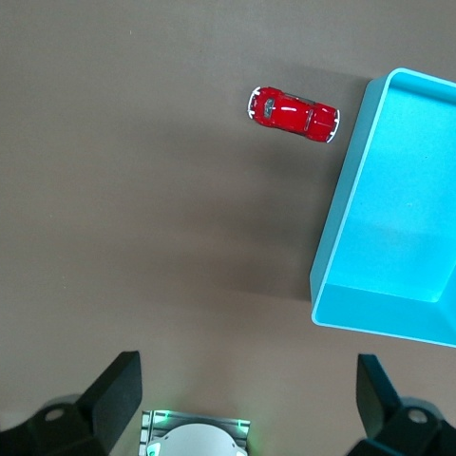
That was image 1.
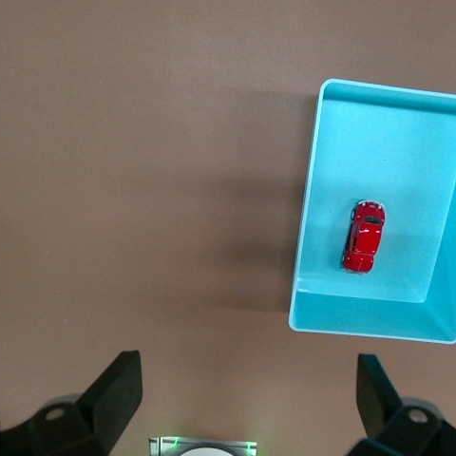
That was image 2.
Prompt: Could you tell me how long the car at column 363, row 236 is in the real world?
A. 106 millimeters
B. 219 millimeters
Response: A.

